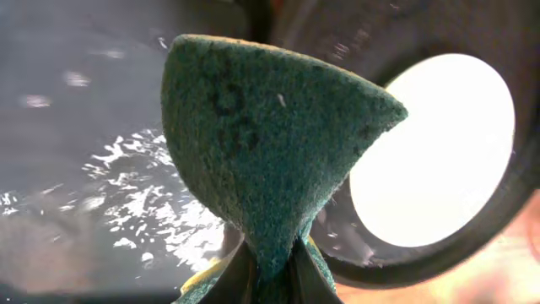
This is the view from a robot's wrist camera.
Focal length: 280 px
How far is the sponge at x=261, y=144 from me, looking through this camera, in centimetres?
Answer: around 7.5 cm
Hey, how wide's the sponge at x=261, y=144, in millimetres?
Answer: around 63 mm
